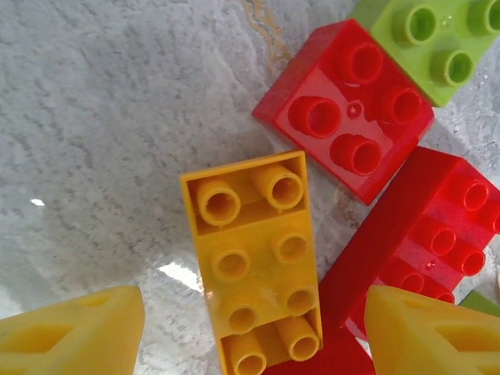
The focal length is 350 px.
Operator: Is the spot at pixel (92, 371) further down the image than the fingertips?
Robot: Yes.
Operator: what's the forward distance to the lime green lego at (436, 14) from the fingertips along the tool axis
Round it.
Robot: Approximately 2 cm.
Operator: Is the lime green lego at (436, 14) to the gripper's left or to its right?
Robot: Right!
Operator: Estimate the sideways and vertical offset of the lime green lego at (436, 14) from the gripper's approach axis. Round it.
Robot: 4 cm to the right, 7 cm up.
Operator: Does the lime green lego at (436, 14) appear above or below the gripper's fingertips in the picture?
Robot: Above.
